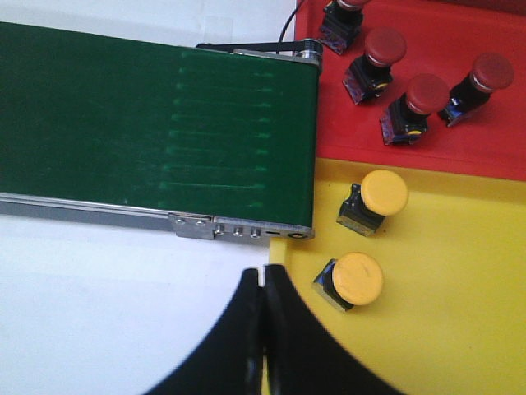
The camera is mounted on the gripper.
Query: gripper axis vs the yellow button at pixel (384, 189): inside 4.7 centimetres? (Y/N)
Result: N
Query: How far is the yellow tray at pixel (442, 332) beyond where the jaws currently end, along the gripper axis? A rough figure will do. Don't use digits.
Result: Twenty centimetres
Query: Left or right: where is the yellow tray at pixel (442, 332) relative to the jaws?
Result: Right
